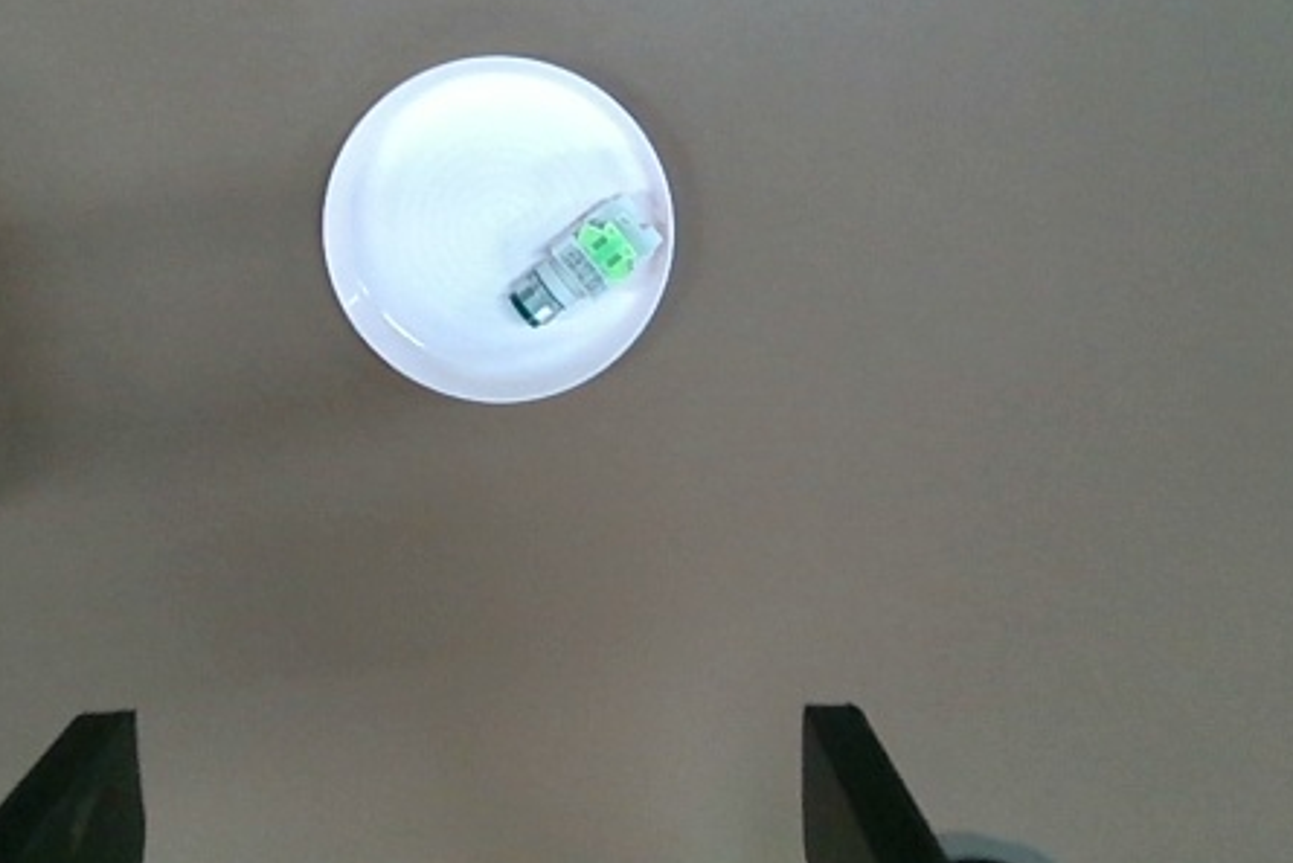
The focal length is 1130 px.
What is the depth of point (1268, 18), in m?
0.579
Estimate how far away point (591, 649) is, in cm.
66.9
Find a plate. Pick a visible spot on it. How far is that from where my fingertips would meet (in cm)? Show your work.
Where the fingertips would meet: pixel (472, 728), depth ≈ 16.4 cm
Plate: pixel (477, 155), depth ≈ 59.7 cm
Forward = object depth − fingertip depth = 59.7 − 16.4 = 43.3 cm
Right of the fingertips ≈ -2.6 cm
Down from the fingertips ≈ -14.6 cm
Straight-line distance = √(forward² + right² + down²) = √(43.3² + (-2.6)² + (-14.6)²) = 45.8 cm
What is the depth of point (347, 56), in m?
0.589
